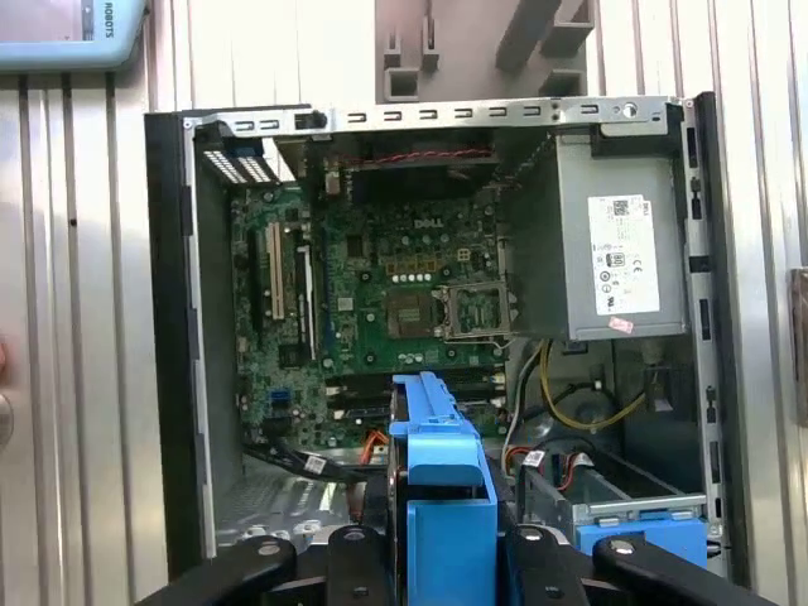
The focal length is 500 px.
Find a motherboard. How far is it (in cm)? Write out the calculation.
Pixel: (357, 291)
Edge pixels: (236, 315), (509, 304)
Apparent span = sqrt((509 - 236)^2 + (315 - 304)^2) = 273 px
Real span: about 24.6 cm
Distance from the camera = focal length * real span / apparent span = 500 * 24.6 / 273 = 45.1 cm
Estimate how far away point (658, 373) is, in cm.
33.4
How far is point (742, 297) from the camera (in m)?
0.496
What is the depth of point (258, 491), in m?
0.398
